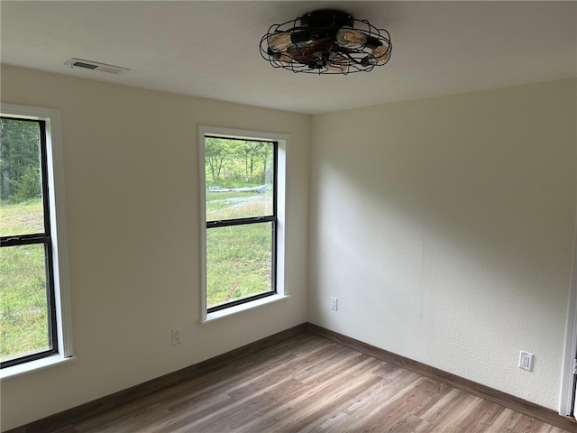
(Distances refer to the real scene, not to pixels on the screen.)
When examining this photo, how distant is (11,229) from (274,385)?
205 centimetres

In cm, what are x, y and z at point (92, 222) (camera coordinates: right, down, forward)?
(-123, 4, 254)

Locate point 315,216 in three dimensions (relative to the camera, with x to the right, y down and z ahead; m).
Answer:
(0.26, 0.00, 3.90)

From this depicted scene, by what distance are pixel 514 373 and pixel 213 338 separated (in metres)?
2.22

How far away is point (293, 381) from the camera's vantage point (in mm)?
3129

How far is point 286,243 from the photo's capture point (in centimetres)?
377

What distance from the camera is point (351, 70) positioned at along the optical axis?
2.17 metres

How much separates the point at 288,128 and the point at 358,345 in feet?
6.74

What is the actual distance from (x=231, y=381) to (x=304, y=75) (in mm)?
2285

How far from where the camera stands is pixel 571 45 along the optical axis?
70.5 inches

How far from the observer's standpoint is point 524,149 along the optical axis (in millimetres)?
2607

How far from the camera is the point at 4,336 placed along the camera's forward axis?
2363 millimetres

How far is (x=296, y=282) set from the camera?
12.9ft

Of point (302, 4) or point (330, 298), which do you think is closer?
point (302, 4)

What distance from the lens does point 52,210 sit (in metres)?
2.40

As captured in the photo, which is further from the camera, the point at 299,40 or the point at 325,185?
the point at 325,185

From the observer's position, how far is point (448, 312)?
3.04m

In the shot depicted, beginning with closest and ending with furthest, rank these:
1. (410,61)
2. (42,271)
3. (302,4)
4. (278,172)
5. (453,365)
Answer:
(302,4)
(410,61)
(42,271)
(453,365)
(278,172)

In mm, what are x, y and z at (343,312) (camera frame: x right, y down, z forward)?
(506, 891, 3752)

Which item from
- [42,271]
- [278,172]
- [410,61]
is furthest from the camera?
[278,172]

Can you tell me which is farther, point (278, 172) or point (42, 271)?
point (278, 172)

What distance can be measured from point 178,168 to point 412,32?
6.16 ft

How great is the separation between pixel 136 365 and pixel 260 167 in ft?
6.13
